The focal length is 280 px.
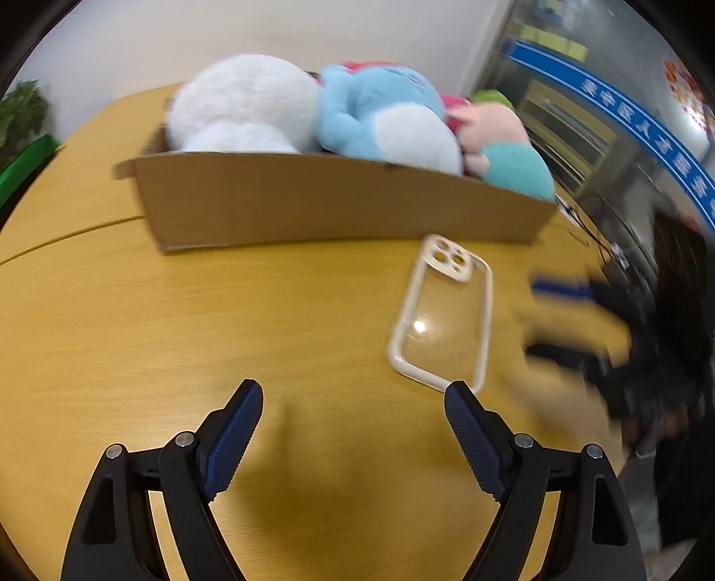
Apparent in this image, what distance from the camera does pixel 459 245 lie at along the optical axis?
27.2cm

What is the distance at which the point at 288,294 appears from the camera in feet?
0.627

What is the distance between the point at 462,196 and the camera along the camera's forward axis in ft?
0.645

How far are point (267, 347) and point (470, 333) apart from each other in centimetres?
15.7

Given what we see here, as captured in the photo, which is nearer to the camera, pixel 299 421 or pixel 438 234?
pixel 299 421

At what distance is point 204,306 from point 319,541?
16.5 centimetres

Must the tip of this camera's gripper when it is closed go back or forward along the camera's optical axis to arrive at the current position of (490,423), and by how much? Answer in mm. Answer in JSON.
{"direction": "back", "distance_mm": 54}

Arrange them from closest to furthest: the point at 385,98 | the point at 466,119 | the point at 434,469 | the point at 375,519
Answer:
the point at 375,519
the point at 434,469
the point at 385,98
the point at 466,119

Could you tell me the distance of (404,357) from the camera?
7.30 inches

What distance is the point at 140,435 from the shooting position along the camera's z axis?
4.44 inches

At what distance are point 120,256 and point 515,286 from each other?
0.391 m

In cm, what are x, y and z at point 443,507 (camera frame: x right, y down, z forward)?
(5.6, 12.6, 13.3)

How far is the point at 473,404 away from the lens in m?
0.087

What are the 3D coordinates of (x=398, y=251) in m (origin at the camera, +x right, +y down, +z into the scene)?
(0.040, -0.051, 0.242)

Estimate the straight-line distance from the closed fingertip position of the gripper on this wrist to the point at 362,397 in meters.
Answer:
0.040

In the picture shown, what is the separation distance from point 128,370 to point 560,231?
63.5 centimetres

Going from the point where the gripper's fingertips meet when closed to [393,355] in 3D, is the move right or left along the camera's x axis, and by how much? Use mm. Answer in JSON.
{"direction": "right", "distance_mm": 26}

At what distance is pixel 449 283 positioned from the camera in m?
0.237

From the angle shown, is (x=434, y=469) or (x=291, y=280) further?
(x=291, y=280)

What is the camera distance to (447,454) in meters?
0.153

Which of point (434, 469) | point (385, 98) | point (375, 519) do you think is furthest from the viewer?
point (385, 98)

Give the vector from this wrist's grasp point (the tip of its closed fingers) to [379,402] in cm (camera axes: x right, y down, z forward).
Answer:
(1.5, 2.4, 3.4)

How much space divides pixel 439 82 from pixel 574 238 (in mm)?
830

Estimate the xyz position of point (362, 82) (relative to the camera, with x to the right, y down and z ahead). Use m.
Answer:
(0.007, -0.209, 0.191)

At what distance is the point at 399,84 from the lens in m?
0.189

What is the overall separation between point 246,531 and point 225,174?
19.7cm
